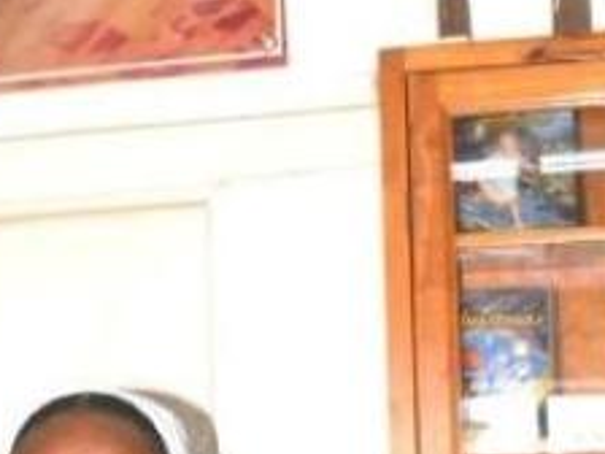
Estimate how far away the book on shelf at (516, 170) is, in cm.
216.2
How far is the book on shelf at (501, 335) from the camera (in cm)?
217.0
